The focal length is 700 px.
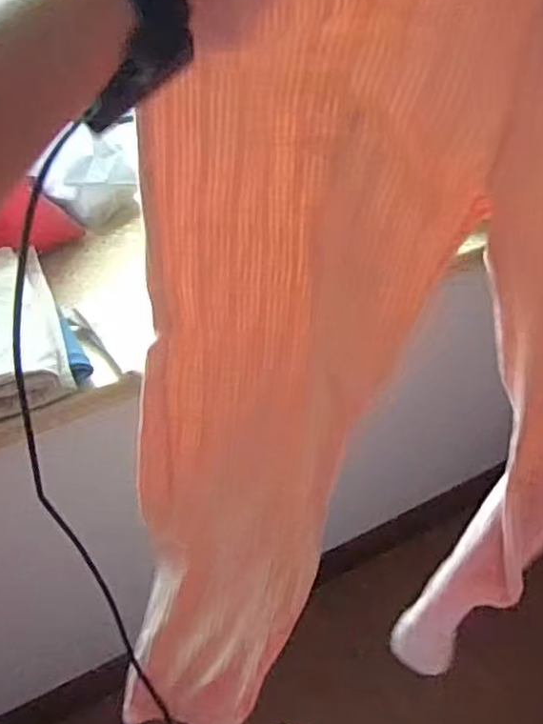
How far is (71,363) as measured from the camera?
776 mm

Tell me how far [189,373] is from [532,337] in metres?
0.261

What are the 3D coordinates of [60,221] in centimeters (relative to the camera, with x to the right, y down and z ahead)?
(-30.2, -20.1, 96.4)

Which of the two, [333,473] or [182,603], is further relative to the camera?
[182,603]

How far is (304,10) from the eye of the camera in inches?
15.62

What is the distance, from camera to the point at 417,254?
0.489 meters

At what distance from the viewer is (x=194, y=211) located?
46.9 cm

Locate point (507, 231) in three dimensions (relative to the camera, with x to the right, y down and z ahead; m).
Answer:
(0.151, -0.086, 0.463)

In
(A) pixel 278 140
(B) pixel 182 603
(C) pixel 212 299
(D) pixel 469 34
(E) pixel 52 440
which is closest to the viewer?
(D) pixel 469 34

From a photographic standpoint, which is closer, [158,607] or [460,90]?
[460,90]

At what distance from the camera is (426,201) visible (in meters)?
0.472

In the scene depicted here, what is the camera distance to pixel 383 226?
48.0 cm

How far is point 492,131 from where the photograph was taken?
43.6 cm

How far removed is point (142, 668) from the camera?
711mm

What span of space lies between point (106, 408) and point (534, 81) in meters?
0.584

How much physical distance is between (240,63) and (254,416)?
0.293m

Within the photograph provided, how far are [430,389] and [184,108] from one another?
109.2cm

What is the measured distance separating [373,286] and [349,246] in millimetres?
34

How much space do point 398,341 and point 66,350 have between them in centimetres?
42.2

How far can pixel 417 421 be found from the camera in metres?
1.433

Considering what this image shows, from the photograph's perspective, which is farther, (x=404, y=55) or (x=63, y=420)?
(x=63, y=420)

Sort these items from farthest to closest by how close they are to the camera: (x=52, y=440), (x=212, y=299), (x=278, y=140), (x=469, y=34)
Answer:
(x=52, y=440) → (x=212, y=299) → (x=278, y=140) → (x=469, y=34)

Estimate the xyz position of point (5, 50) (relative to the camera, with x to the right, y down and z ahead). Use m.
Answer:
(-0.101, -0.118, 0.250)
